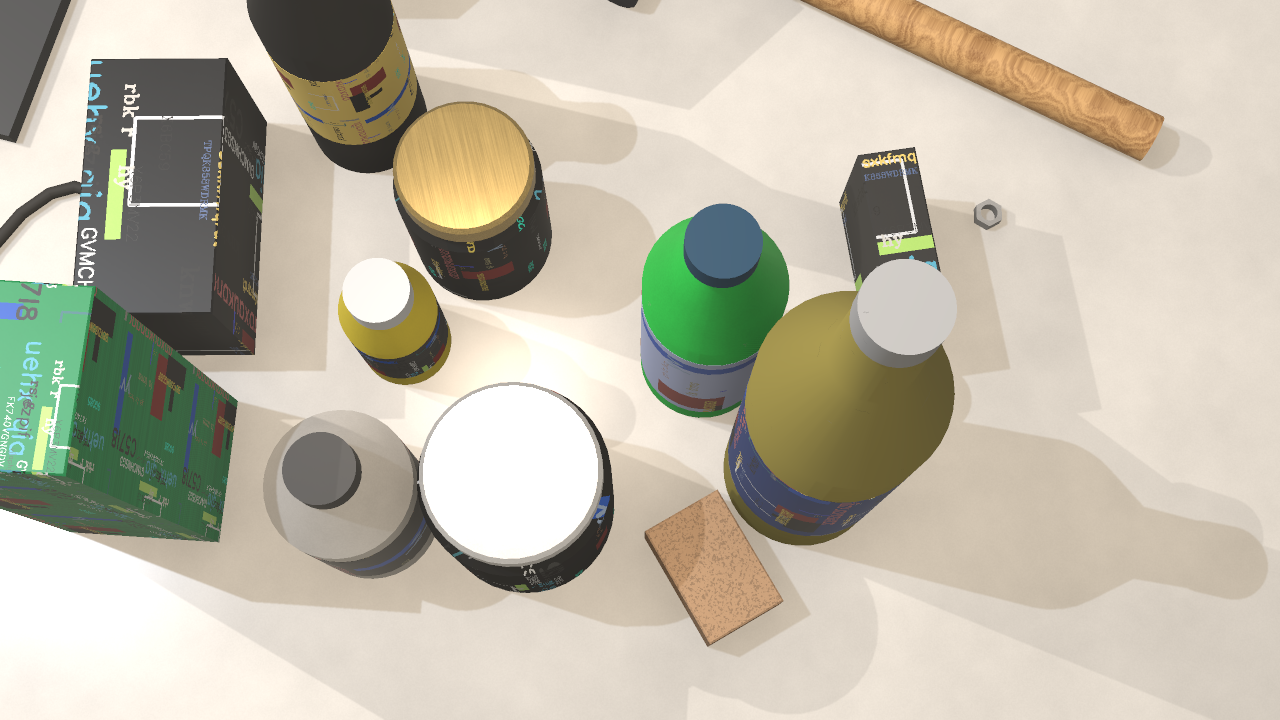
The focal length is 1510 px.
The distance of the box seen at [174, 199] from the jar seen at [517, 486] is about 215 mm.
The distance between the camera and the box seen at [174, 199] comes out to 694 mm.
The camera is separated from the nut seen at [991, 207] by 775 mm.
Looking through the camera, the spot at [126, 488] is about 601 mm away.
The distance from the camera to the spot at [77, 650] is 725 mm.
The camera depth at the jar seen at [517, 486] is 631 mm.
The distance between the camera and the bottle seen at [843, 404] comes out to 519 mm.
Of the spot at [732, 291] and the spot at [1169, 264], nearest the camera position is the spot at [732, 291].
